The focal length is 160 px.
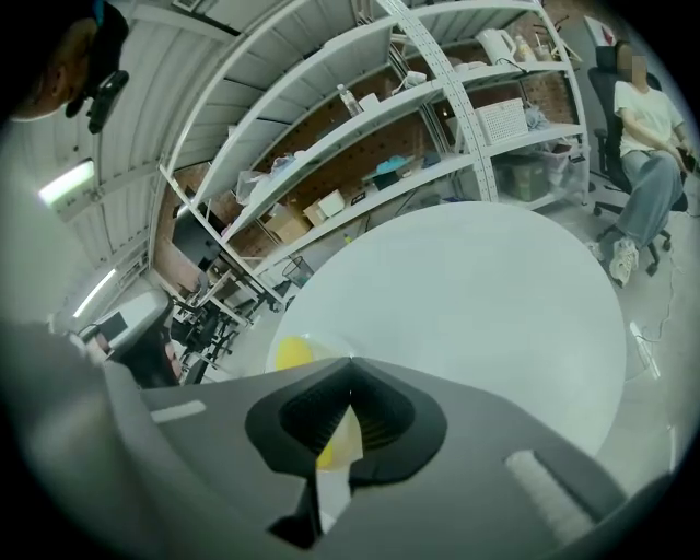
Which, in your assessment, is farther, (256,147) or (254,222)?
(254,222)

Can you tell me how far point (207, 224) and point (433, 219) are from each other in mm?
1687

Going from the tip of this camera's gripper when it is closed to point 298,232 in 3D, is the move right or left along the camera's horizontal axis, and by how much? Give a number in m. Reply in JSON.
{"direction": "left", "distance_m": 0.394}

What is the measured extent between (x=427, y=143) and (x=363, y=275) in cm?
146.8

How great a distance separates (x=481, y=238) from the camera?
203 mm

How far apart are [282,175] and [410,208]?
3.141 feet

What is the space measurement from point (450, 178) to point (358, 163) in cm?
79.9

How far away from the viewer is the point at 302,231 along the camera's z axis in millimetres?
1162

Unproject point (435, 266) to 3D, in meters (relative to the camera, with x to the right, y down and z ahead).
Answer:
(0.120, -0.016, 0.223)

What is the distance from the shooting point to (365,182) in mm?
1385

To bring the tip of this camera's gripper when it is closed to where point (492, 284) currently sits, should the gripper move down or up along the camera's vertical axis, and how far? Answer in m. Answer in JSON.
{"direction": "up", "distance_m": 0.045}

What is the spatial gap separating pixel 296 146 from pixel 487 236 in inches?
65.66

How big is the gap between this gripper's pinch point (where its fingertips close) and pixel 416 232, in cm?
27.5

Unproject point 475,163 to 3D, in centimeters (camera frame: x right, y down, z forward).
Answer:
(65.9, -61.2, 66.0)

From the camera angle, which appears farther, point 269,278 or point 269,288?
point 269,278

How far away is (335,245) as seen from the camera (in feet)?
5.923

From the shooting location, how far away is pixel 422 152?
1129 mm

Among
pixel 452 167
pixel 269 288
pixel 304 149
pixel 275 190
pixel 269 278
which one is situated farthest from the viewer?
pixel 269 278

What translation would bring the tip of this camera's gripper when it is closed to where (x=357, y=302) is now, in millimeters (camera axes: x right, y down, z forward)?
(15, -13, 155)

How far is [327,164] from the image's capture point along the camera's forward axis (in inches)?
51.62

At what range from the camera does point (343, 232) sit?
5.504ft

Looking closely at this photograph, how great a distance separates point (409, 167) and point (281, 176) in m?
0.790

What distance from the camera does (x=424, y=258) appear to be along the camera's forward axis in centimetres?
24.6

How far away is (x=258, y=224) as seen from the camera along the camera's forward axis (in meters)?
1.749

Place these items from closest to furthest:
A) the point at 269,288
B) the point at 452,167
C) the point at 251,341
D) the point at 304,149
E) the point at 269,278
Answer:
the point at 452,167 < the point at 304,149 < the point at 269,288 < the point at 251,341 < the point at 269,278

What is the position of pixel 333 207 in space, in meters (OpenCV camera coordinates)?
(-0.128, -0.468, 1.050)

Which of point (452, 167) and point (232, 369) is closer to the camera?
point (452, 167)
